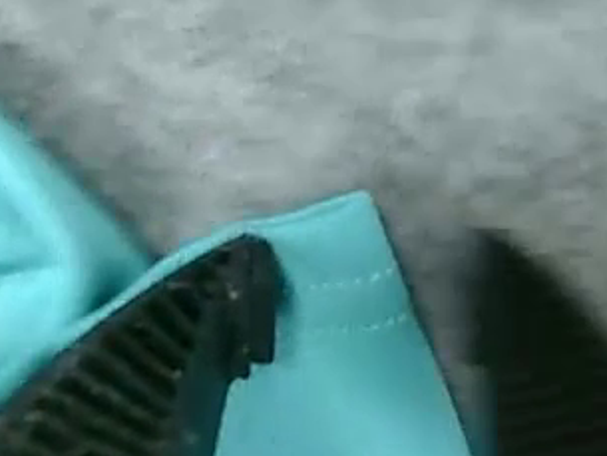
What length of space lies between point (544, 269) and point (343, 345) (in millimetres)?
28

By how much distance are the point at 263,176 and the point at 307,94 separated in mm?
12

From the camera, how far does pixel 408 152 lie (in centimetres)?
10.9

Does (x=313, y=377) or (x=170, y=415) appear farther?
(x=313, y=377)

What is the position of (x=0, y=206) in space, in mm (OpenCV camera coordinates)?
(-37, -3, 111)

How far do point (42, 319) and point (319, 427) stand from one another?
0.039 metres

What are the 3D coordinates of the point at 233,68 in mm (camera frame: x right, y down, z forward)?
(-8, -19, 106)

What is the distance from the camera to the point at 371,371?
0.120 m

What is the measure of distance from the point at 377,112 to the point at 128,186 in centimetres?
3.2

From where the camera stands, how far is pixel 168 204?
11.4cm

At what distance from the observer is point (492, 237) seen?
0.374 feet

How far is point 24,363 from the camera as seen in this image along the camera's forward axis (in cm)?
12.0

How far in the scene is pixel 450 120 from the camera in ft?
0.353

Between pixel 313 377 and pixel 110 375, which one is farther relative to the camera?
pixel 313 377

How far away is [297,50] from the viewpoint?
10.5 cm

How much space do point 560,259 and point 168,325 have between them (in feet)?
0.162

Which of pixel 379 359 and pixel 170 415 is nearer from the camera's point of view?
pixel 170 415

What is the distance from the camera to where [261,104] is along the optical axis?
0.108m

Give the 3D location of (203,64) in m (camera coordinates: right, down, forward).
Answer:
(-0.012, -0.019, 0.106)

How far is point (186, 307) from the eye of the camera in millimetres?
110
